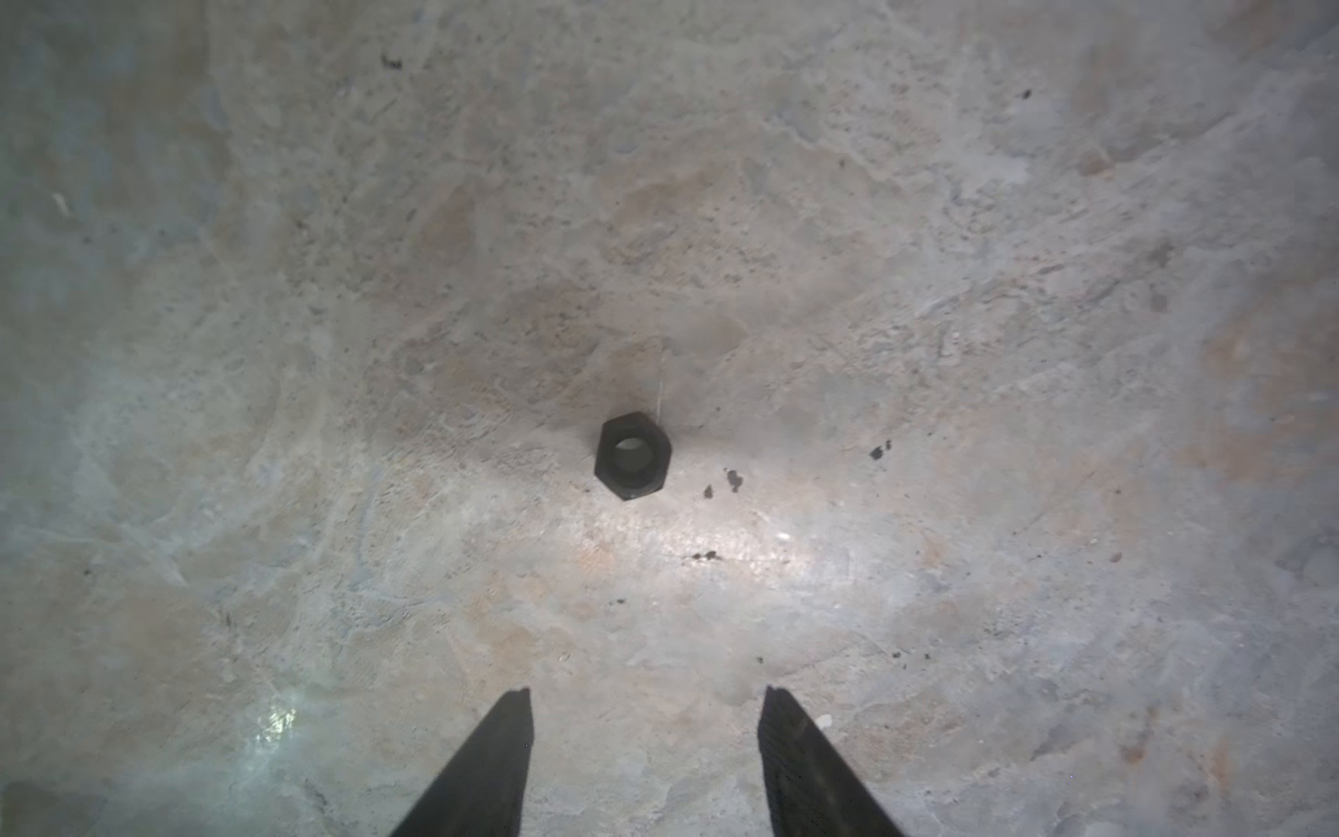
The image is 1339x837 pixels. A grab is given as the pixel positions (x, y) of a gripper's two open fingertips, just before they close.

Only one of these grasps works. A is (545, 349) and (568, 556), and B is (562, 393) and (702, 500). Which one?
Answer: B

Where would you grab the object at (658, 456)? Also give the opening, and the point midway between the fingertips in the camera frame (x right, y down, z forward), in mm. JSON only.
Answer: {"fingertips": [[561, 455], [708, 444]], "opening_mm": 44, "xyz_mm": [-4, 2, 140]}

